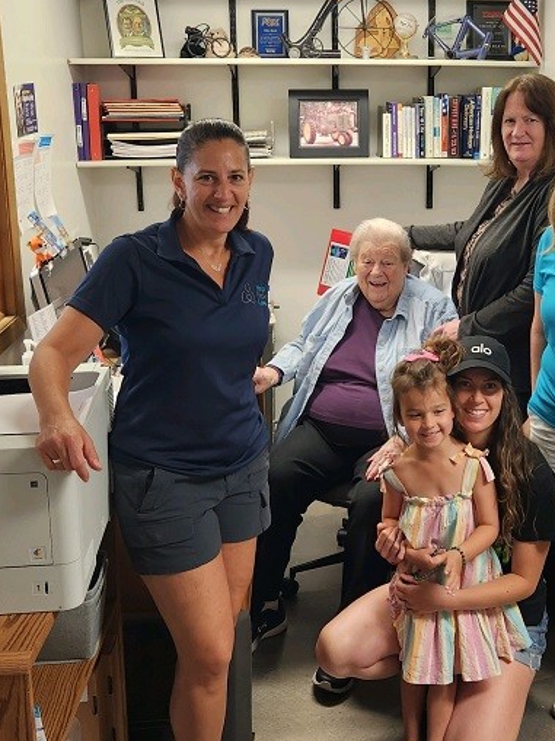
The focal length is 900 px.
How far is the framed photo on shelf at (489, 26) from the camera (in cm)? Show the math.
Edges: (489, 0), (489, 59)
Real span ≈ 26.2 cm
Apparent span = 59 - 0 = 59 px
Depth = focal length × real span / apparent span = 900 × 26.2 / 59 = 399.7 cm
